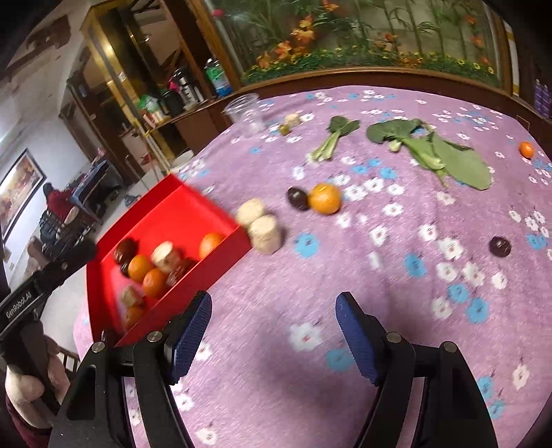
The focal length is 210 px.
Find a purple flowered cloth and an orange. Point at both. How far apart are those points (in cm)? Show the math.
Purple flowered cloth: pixel (275, 377), depth ~ 13.5 cm
Orange: pixel (324, 198), depth ~ 20.4 cm
Gap in the image plane ~ 15.3 cm
Depth gap = 20.4 - 13.5 = 6.9 cm
Total distance = sqrt(gap in the image plane**2 + depth gap**2) = sqrt(15.3**2 + 6.9**2) = 16.8 cm
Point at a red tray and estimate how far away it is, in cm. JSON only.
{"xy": [173, 212], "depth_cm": 31.4}
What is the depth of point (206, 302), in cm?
10.0
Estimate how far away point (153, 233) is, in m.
0.298
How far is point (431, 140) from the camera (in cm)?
21.0
